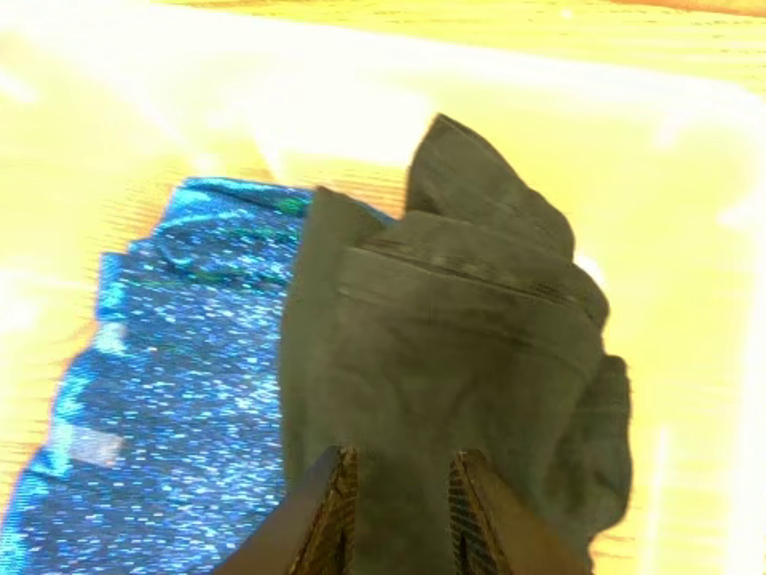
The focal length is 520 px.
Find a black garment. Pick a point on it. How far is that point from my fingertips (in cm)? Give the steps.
Where the fingertips would meet: at (399, 475), depth ≈ 9.5 cm
Black garment: at (446, 360), depth ≈ 17.8 cm
Forward = object depth - fingertip depth = 17.8 - 9.5 = 8.3 cm
Right of the fingertips ≈ 1.6 cm
Down from the fingertips ≈ -0.9 cm
Straight-line distance = √(forward² + right² + down²) = √(8.3² + 1.6² + (-0.9)²) = 8.5 cm
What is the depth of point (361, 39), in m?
0.167
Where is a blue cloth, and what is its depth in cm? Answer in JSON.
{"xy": [152, 484], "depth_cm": 20.0}
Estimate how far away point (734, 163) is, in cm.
14.6
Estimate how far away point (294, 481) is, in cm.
19.6
